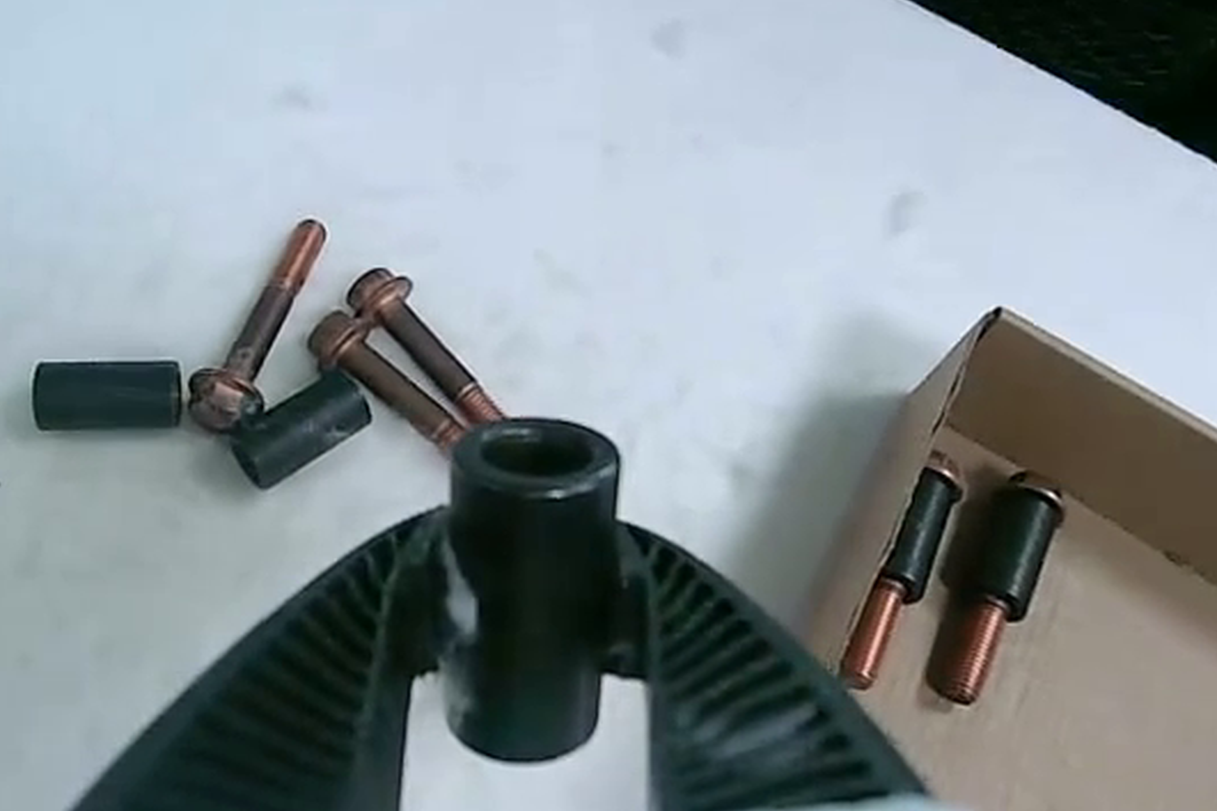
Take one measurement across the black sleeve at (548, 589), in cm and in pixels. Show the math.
Real size ≈ 2.2 cm
Endpoints: (445, 589), (624, 589)
Size in pixels = 624 − 445 = 179 px
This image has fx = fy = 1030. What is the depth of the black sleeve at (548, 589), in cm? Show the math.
Depth = focal length × real size ÷ size in pixels = 1030 × 2.2 ÷ 179 = 12.7 cm
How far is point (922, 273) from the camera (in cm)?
38.4
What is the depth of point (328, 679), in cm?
10.1
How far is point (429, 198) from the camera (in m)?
0.350
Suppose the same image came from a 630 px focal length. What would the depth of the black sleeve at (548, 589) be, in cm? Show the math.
Depth = focal length × real size ÷ size in pixels = 630 × 2.2 ÷ 179 = 7.7 cm
